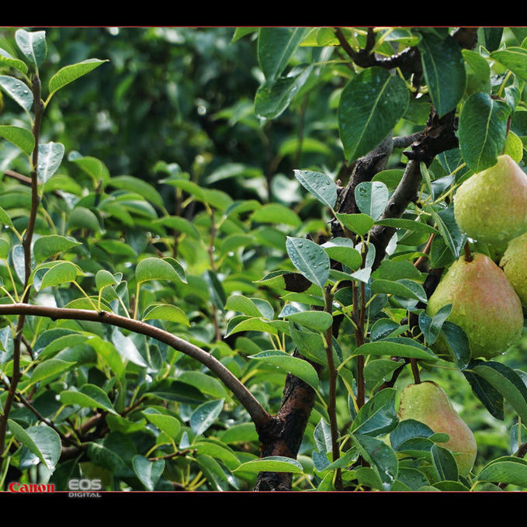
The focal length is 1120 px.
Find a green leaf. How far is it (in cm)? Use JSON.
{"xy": [370, 110], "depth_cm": 86.0}
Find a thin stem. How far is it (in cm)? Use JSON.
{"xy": [332, 389], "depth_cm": 90.2}
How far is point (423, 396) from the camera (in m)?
1.00
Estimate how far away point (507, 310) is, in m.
0.95
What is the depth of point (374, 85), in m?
0.87
